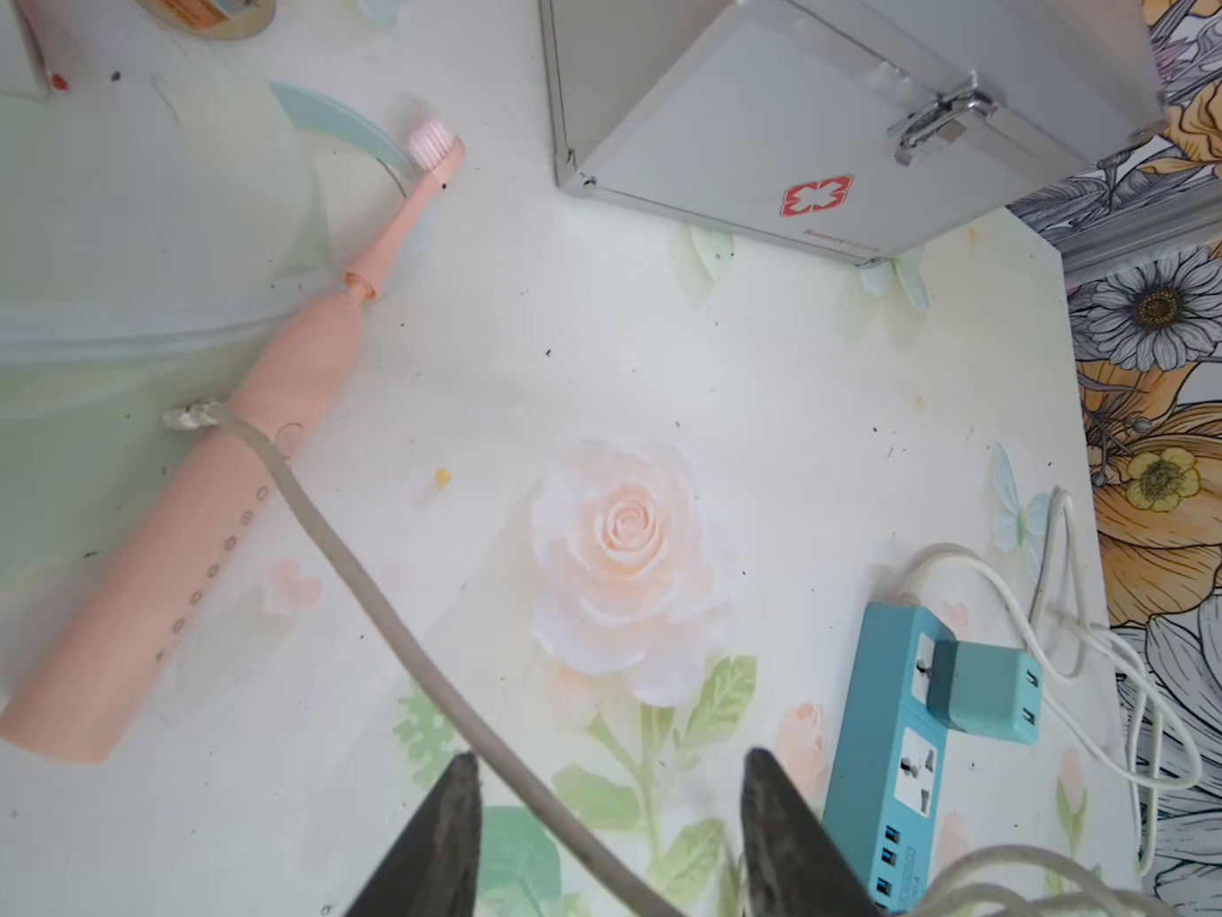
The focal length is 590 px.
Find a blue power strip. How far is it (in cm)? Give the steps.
Pixel: (891, 751)
Edge pixels: (836, 751), (942, 765)
Size in the image = sqrt((942 - 836)**2 + (765 - 751)**2) = 107 px
Actual size ~ 5.9 cm
Distance = focal length * actual size / size in the image = 590 * 5.9 / 107 = 32.5 cm
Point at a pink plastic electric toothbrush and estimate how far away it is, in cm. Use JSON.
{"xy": [69, 715], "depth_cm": 14.6}
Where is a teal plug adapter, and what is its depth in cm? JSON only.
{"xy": [984, 682], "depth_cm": 31.3}
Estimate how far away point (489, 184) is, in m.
0.258
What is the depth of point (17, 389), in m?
0.163
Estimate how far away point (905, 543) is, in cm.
39.8
